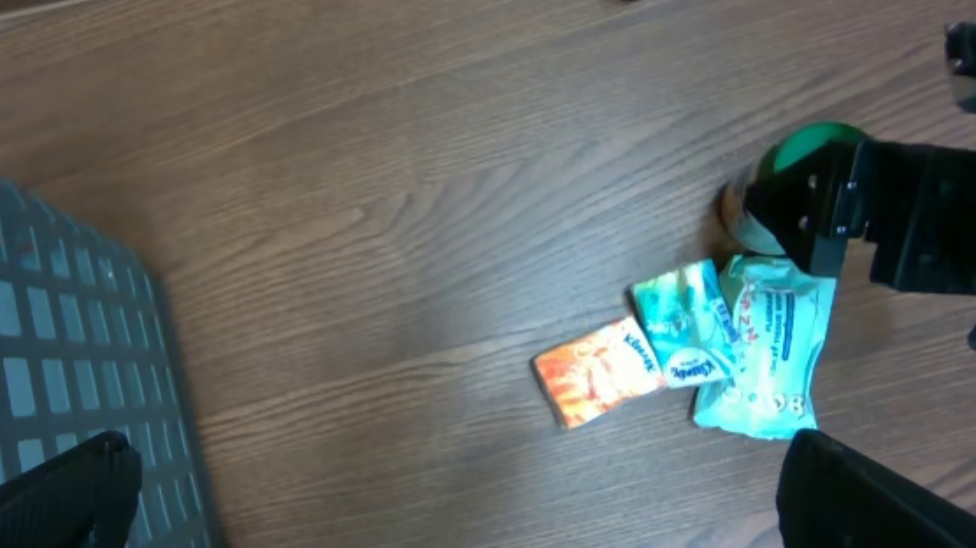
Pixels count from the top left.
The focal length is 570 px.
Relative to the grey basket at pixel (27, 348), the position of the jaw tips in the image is lower.
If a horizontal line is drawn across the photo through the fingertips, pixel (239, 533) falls below it.
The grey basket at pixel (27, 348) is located 245 mm from the end effector's fingertips.
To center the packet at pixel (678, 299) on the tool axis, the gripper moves 157 mm right and 115 mm down.
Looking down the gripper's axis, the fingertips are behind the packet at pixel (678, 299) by 257 mm.
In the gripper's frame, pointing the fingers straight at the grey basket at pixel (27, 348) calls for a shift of 186 mm left and 74 mm down.
